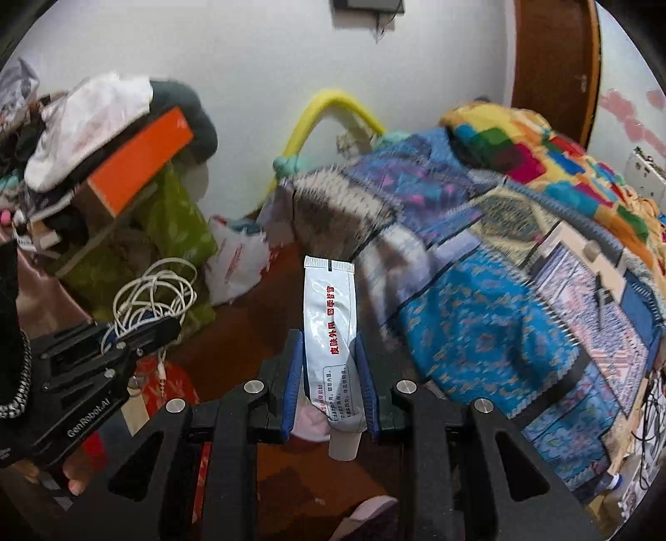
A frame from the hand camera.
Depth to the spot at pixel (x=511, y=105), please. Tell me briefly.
The z-distance from the camera to the spot at pixel (x=511, y=105) is 169.9 cm.
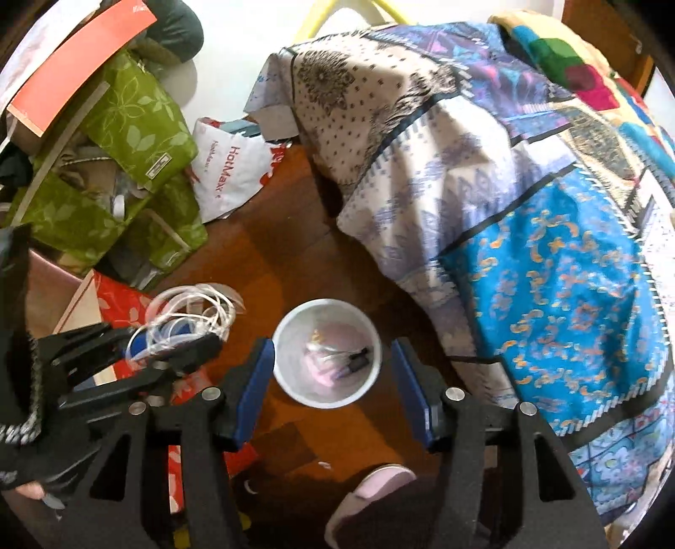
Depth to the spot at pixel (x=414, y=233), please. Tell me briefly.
The z-distance from the camera to the spot at pixel (x=414, y=233) is 22.9 cm.
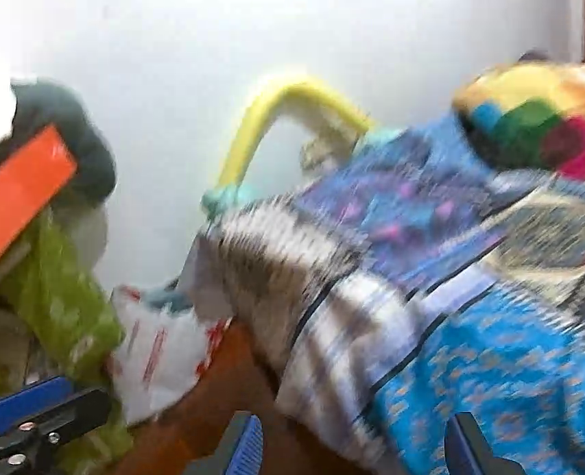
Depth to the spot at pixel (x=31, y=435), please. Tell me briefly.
The z-distance from the camera to the spot at pixel (x=31, y=435) is 11.4 cm.
